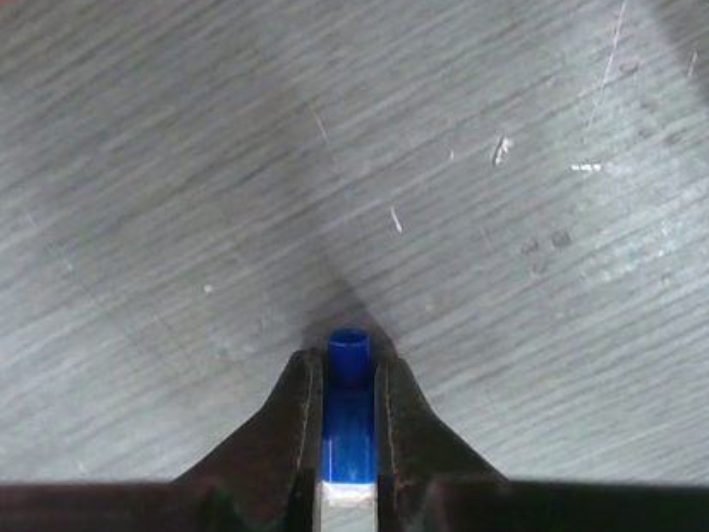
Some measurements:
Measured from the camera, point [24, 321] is 15.2 centimetres away.
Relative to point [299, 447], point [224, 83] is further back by 4.2 centimetres.
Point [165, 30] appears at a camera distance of 13.2 centimetres.
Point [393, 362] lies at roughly 13.6 centimetres from the camera.
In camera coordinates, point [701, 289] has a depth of 14.2 centimetres.
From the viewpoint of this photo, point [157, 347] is 15.3 centimetres away.
